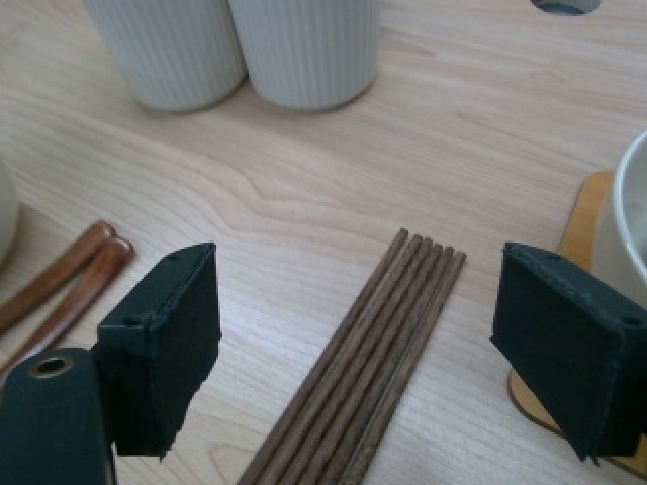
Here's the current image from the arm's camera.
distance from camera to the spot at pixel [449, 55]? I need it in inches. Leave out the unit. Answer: 11.8
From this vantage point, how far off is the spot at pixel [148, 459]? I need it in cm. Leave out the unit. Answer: 17.1
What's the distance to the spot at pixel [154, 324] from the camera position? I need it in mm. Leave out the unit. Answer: 69
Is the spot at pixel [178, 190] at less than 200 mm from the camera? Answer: no
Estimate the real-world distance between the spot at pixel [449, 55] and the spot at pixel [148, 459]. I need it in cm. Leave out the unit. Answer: 29.4
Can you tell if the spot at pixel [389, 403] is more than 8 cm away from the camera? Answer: yes
